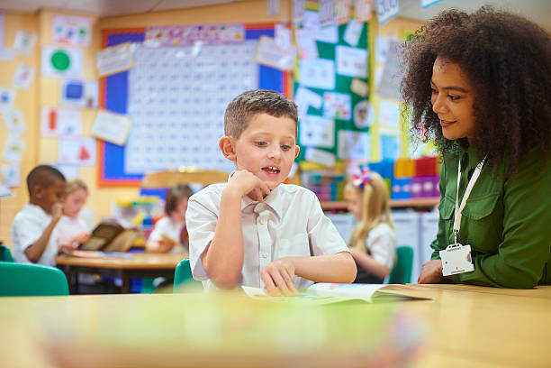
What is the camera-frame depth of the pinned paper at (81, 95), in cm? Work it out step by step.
Edges: (60, 94), (98, 94)
Actual size across the line of sight ≈ 37.7 cm
Apparent size = 98 - 60 = 38 px
Focal length ≈ 570 px
Distance from the camera = focal length × actual size / apparent size = 570 × 37.7 / 38 = 565.5 cm
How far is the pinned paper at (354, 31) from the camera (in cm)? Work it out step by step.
Edges: (356, 21), (348, 44)
Actual size across the line of sight ≈ 24.1 cm
Apparent size = √((356 - 348)² + (44 - 21)²) = 24 px
Distance from the camera = focal length × actual size / apparent size = 570 × 24.1 / 24 = 572.4 cm
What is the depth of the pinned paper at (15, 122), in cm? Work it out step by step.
Edges: (14, 108), (14, 133)
Actual size across the line of sight ≈ 24.9 cm
Apparent size = 133 - 108 = 25 px
Distance from the camera = focal length × actual size / apparent size = 570 × 24.9 / 25 = 567.7 cm
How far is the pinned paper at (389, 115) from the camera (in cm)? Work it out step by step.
Edges: (389, 101), (389, 127)
Actual size across the line of sight ≈ 26.9 cm
Apparent size = 127 - 101 = 26 px
Distance from the camera = focal length × actual size / apparent size = 570 × 26.9 / 26 = 589.7 cm
